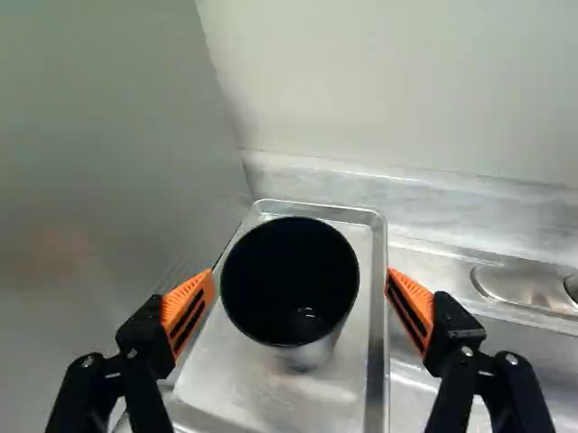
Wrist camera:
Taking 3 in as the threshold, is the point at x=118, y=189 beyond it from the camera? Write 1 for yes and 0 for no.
1
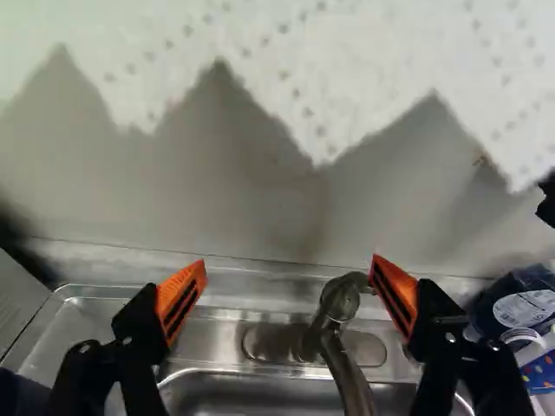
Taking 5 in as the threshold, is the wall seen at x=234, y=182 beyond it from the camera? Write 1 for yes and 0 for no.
1
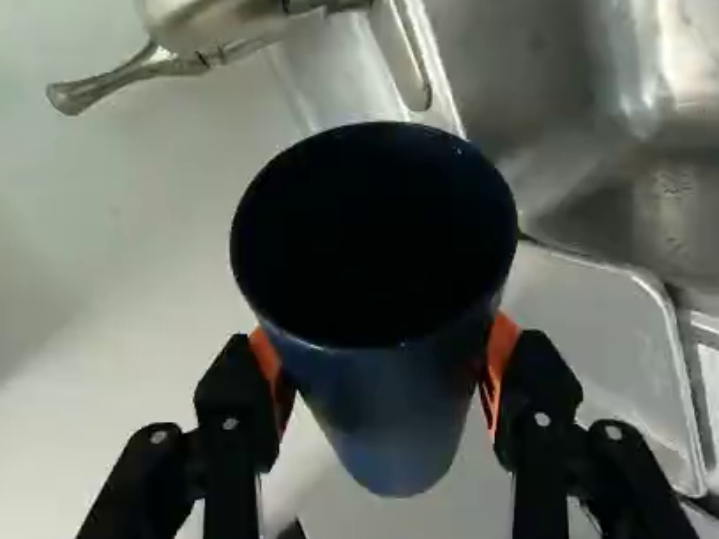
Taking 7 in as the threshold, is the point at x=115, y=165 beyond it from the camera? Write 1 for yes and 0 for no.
1
